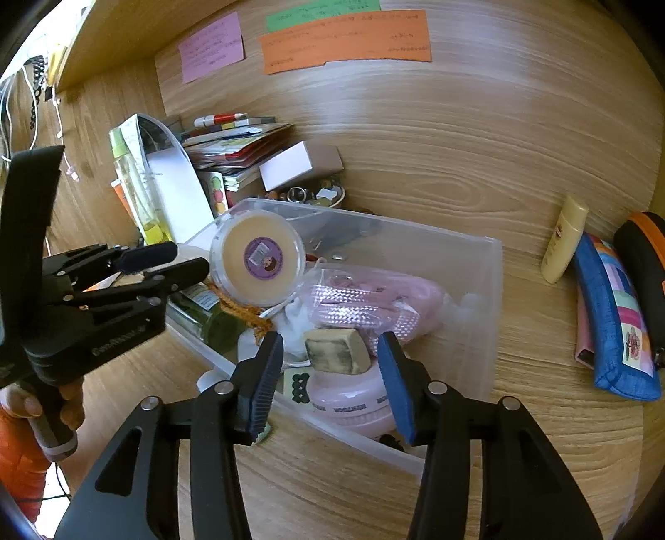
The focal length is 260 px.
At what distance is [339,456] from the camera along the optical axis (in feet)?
0.452

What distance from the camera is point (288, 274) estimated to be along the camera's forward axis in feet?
0.578

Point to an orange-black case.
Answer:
[648,249]

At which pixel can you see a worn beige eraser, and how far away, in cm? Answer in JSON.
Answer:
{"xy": [337, 353], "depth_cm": 12.9}

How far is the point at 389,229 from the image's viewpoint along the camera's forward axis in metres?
0.201

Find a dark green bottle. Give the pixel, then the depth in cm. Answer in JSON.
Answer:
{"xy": [208, 316], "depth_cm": 14.6}

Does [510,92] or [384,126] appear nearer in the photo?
[510,92]

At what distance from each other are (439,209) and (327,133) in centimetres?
16.8

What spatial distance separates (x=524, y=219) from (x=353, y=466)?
0.304 meters

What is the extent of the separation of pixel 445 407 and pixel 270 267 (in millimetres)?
137

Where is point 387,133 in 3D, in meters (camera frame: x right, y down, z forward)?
(0.067, -0.162, 0.254)

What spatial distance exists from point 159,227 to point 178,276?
0.888 ft

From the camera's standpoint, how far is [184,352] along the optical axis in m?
0.210

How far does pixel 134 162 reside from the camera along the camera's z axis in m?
0.262

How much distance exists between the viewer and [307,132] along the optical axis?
0.965 ft

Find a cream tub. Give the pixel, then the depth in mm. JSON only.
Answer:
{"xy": [258, 260], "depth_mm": 164}

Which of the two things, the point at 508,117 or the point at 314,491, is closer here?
the point at 314,491

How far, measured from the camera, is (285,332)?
0.159m

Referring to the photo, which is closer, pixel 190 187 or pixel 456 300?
pixel 456 300

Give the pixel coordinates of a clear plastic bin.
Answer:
(478, 291)

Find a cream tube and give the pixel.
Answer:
(563, 241)

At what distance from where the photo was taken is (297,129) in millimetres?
296

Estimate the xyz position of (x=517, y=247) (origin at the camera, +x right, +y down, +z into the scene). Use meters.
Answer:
(0.237, -0.035, 0.257)
